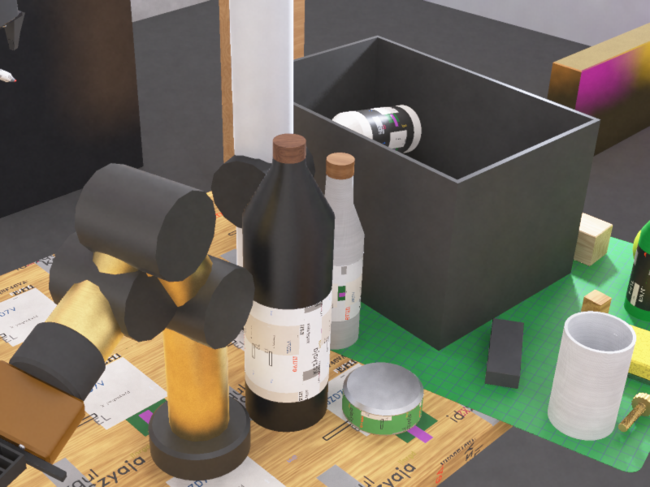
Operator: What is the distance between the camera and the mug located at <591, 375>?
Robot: 949mm or so.
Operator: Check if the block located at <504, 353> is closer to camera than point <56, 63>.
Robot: yes
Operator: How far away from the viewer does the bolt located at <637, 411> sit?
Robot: Depth: 1008mm.
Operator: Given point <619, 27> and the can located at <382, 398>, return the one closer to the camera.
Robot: Looks like the can located at <382, 398>.
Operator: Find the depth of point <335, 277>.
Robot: Roughly 1057mm from the viewpoint.
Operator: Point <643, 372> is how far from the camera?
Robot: 1066mm.
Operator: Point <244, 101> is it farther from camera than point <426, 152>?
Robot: no
